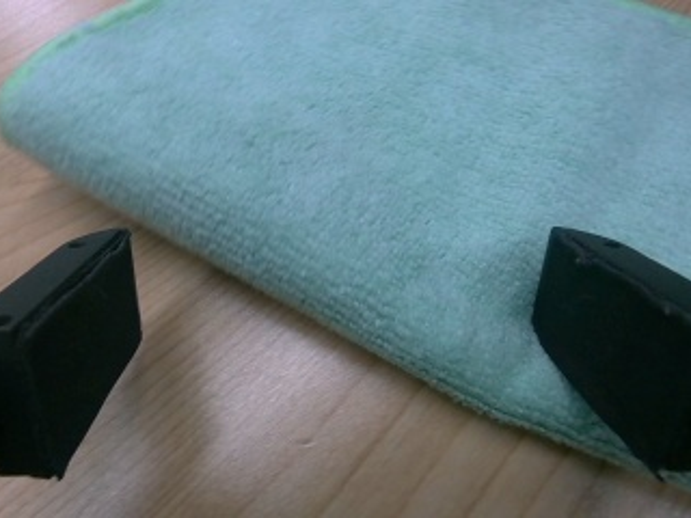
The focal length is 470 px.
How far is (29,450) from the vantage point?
0.062m

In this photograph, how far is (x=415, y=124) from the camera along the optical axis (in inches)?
4.29

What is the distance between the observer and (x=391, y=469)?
0.303 feet

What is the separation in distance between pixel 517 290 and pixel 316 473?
5.3cm

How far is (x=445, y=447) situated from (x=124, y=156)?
0.089 m

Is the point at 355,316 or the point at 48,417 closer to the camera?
the point at 48,417

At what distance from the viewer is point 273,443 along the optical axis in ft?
0.308

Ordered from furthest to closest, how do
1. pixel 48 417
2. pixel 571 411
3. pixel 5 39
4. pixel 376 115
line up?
pixel 5 39 > pixel 376 115 > pixel 571 411 > pixel 48 417

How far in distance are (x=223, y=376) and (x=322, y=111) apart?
2.48 inches

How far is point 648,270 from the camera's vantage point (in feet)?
0.248

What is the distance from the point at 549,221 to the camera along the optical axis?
0.332ft

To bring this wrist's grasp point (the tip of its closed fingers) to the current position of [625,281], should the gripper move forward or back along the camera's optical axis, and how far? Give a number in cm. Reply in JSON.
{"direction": "back", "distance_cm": 3.4}

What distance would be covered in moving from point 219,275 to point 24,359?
0.054m

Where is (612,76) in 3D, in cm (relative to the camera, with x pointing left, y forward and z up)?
(-6.7, 12.4, 4.6)

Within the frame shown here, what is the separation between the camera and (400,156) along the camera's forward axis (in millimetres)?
104

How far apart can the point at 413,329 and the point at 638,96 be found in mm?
87

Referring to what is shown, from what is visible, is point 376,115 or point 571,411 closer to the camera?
point 571,411

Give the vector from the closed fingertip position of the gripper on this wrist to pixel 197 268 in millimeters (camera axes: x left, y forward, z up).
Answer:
(31, 3, -7)

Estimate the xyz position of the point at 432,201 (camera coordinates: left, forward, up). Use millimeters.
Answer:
(-18, 100, 12)

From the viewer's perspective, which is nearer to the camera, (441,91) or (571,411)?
(571,411)

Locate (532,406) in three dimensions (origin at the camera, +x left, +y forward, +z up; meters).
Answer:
(-0.034, 0.089, -0.027)

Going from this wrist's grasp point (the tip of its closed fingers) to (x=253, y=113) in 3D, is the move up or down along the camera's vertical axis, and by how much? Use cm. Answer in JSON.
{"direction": "up", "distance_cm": 2.8}

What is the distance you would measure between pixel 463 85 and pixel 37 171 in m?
0.116

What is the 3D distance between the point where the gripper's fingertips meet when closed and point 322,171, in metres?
0.017

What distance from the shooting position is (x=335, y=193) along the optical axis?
9.6 cm

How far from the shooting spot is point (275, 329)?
0.104m

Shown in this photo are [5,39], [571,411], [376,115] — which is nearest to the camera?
[571,411]
